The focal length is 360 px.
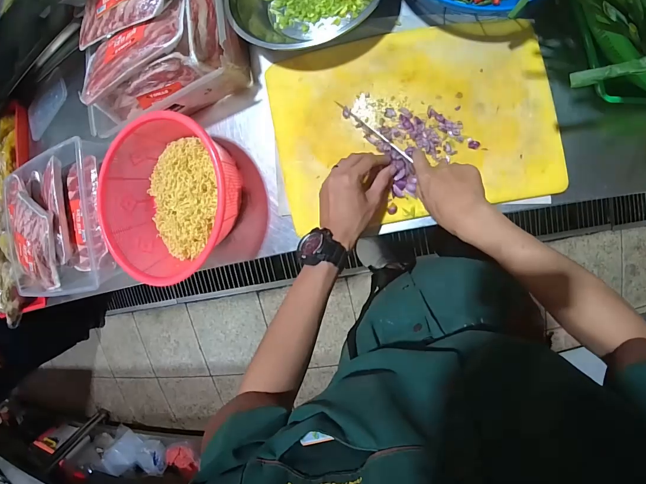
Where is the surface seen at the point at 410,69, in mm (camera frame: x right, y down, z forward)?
(124, -267, 501)

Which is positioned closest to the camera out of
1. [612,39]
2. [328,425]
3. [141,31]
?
[328,425]

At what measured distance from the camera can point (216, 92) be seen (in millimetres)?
551

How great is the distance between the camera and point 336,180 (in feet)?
1.551

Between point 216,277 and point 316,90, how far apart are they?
1.194m

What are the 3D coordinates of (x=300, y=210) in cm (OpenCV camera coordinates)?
(-3.6, -5.0, 58.1)

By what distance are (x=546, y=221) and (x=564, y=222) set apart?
9.0 cm

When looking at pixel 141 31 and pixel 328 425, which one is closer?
pixel 328 425

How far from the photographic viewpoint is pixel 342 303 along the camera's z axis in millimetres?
1422

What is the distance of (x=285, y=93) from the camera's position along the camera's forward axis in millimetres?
552

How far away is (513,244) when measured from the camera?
355 millimetres

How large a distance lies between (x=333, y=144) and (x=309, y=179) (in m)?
0.066

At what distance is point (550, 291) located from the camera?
1.028ft

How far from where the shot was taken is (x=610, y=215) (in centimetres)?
111.2

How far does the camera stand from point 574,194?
48.6 cm

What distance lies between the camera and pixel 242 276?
5.062 ft

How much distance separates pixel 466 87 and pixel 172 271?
21.28 inches

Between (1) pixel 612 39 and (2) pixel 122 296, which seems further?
(2) pixel 122 296

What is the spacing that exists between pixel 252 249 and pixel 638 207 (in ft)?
4.891

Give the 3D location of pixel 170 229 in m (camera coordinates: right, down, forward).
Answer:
(-0.266, -0.024, 0.588)

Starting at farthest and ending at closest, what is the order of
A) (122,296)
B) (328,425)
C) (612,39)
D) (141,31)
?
(122,296)
(141,31)
(612,39)
(328,425)

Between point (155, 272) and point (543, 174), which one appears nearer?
point (543, 174)

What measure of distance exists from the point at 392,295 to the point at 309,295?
126mm
